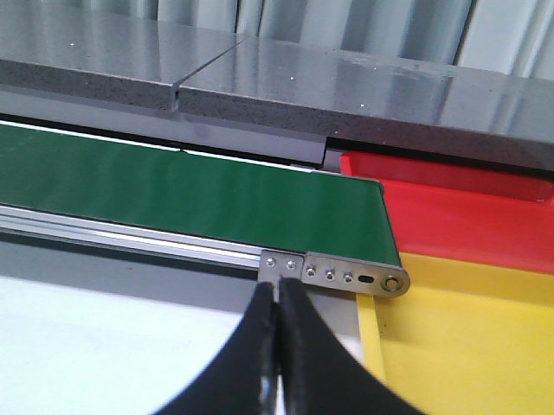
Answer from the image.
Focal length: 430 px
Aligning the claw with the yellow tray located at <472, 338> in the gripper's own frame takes 6.3 in to the right and 6.5 in down.
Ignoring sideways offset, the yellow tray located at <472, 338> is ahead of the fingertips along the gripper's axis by 7.8 in.
